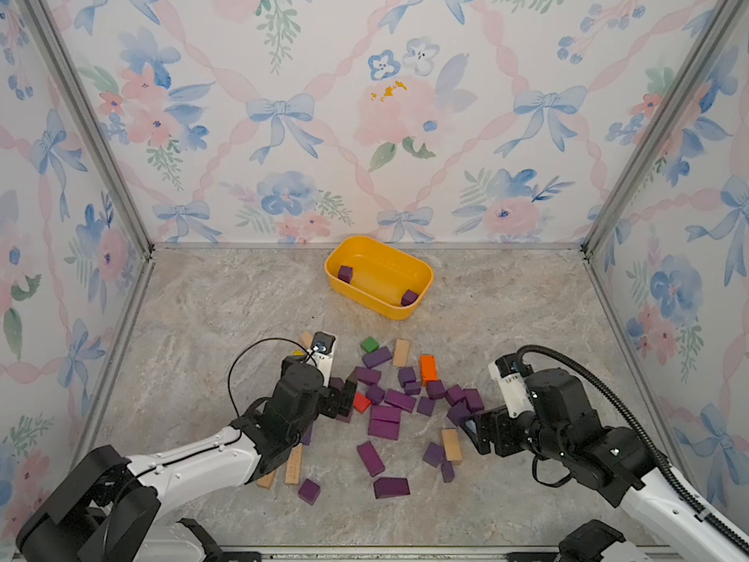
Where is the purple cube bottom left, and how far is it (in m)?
(309, 490), 0.825 m
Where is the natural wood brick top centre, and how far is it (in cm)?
(401, 353), 102.4 cm
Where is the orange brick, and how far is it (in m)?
(429, 365), 0.995 m
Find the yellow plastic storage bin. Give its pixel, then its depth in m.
(382, 272), 1.166 m
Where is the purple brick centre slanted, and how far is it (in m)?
(395, 399), 0.956 m
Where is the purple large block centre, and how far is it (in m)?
(382, 422), 0.921 m
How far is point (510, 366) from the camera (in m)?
0.710
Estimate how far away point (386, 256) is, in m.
1.150
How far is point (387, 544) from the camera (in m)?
0.792
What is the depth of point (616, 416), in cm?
93.8
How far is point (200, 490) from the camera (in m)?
0.521
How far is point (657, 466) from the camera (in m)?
0.529
